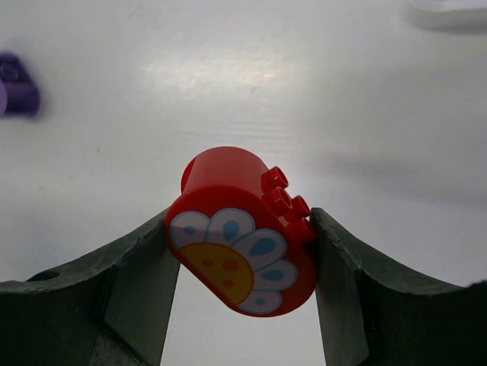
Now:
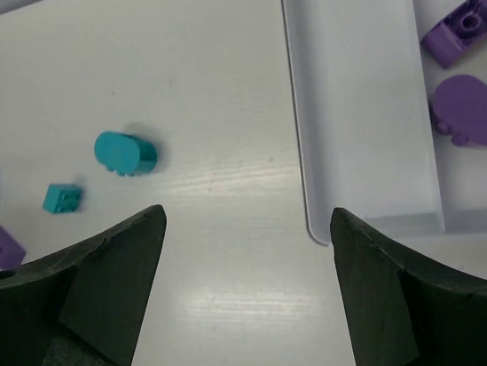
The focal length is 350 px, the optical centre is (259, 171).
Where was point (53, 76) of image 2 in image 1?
out of view
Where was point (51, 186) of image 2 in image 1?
out of view
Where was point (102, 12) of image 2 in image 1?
out of view
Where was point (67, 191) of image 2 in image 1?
out of view
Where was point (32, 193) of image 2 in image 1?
out of view
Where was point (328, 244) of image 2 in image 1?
[417, 35]
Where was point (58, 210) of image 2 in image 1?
out of view
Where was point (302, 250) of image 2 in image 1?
[371, 46]
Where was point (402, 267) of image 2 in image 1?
on the gripper
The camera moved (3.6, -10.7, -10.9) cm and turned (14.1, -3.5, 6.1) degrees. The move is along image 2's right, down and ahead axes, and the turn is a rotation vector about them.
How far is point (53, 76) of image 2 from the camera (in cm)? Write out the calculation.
In image 1: out of view, so can't triangulate
Depth by eye ≈ 44.6 cm
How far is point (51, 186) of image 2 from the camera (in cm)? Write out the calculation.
In image 1: out of view, so can't triangulate
Depth by eye ≈ 40.5 cm
